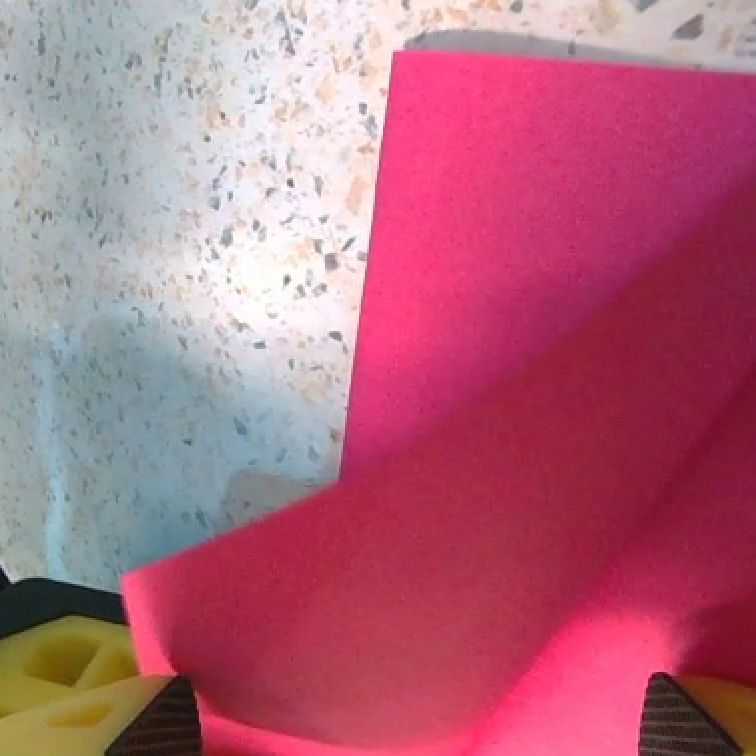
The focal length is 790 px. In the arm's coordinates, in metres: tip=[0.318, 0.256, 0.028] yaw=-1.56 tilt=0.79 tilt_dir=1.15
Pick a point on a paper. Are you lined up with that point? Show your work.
Paper: pixel (628, 335)
Where the gripper would land if lowered straight down: (496, 671)
Offset right in the picture ≈ 0.015 m
Offset up in the picture ≈ 0.044 m
Picture right, in the arm's axes = (cos(yaw), sin(yaw)) = (cos(-1.56), sin(-1.56)) = (0.011, -1.000)
Picture up, in the arm's axes = (-sin(yaw), cos(yaw)) = (1.000, 0.011)
Move = offset right × picture right + offset up × picture up = 0.015 × (0.011, -1.000) + 0.044 × (1.000, 0.011) = (0.044, -0.015) m
Goal = tip + move = (0.318, 0.256) + (0.044, -0.015) = (0.362, 0.241) m
Length of the move = √(0.044² + (-0.015)²) = 0.046 m
Lined up (within 0.02 m)? 0.046 ≥ 0.02, so no
